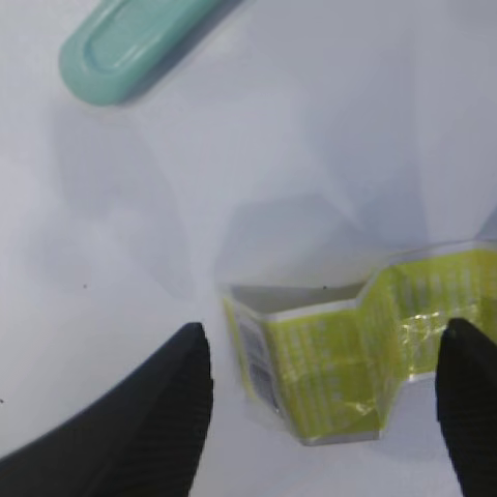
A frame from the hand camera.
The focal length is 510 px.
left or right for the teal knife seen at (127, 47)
left
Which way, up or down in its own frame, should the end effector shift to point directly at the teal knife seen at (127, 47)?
up
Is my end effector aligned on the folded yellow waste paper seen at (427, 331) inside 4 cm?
Yes.
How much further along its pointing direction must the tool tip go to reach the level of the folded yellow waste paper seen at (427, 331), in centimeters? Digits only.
1
